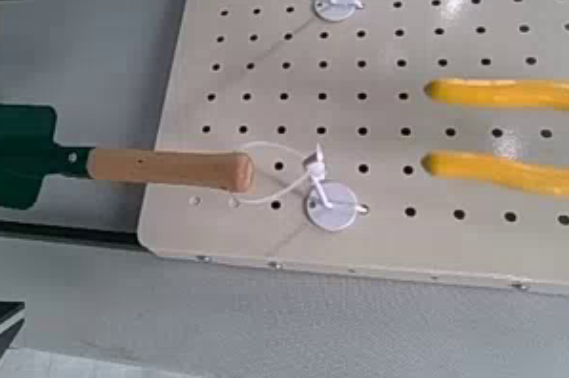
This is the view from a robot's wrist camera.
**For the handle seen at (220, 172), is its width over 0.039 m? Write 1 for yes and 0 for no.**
0

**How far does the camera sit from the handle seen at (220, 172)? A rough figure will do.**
0.20 m

